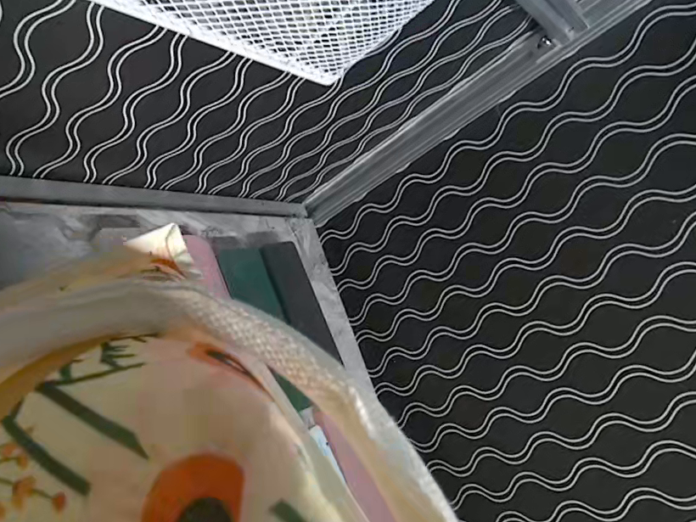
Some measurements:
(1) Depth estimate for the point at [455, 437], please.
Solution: 0.831 meters
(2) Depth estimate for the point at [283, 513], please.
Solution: 0.086 meters
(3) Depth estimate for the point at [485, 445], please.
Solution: 0.808 meters
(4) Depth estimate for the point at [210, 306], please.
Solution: 0.124 meters
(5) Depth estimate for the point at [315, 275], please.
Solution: 0.845 meters
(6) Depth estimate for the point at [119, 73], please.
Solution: 0.496 meters
